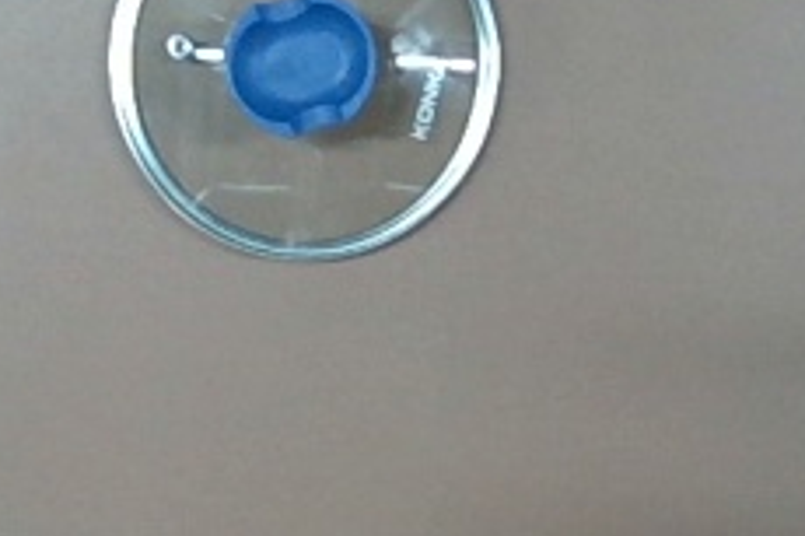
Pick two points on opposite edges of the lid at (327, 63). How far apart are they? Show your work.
Physical size ≈ 17.5 cm
Edges: (110, 63), (498, 63)
Size in pixels = 498 − 110 = 388 px
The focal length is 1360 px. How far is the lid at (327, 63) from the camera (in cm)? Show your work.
Depth = focal length × physical size / size in pixels = 1360 × 17.5 / 388 = 61.3 cm
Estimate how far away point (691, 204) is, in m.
0.620
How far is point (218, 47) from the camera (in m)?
0.609
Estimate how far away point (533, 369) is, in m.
0.637
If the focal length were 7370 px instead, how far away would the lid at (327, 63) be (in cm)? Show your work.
Depth = focal length × physical size / size in pixels = 7370 × 17.5 / 388 = 332.4 cm
